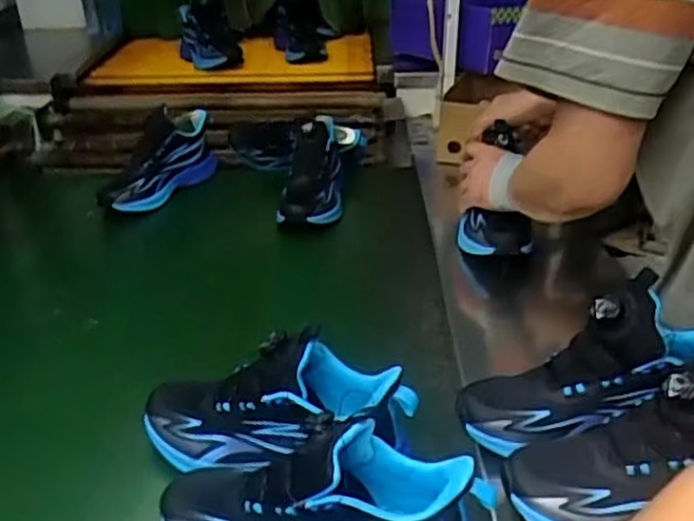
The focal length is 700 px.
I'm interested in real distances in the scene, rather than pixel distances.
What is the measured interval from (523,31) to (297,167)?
0.519 m

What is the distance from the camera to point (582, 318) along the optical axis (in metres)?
1.225

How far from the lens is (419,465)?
1.788 ft

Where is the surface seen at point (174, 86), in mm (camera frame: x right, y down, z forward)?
(-365, -368, 1476)

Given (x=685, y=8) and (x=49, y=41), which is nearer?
(x=685, y=8)

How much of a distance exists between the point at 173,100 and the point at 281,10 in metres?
0.300

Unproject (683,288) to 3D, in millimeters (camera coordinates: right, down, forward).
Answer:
(332, 28, 701)

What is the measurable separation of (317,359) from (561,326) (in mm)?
708

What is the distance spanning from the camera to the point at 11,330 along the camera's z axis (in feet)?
3.619

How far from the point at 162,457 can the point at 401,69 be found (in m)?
0.941

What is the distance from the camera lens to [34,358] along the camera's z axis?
1111 mm

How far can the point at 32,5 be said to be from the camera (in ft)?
5.898

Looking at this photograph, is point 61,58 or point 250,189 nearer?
point 250,189

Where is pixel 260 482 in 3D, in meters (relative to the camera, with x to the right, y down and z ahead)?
(-0.066, 0.171, 0.538)

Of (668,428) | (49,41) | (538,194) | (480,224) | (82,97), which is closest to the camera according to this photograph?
(668,428)

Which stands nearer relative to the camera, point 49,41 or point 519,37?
point 519,37

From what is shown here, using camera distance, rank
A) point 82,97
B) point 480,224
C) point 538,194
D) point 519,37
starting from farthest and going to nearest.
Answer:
point 82,97, point 480,224, point 538,194, point 519,37

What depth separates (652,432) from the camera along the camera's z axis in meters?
0.528

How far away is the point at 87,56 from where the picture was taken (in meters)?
1.679

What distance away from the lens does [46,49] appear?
67.48 inches

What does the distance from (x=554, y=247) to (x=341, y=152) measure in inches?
17.25

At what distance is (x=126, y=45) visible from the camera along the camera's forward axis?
167.1 cm

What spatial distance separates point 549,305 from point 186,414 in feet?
2.337
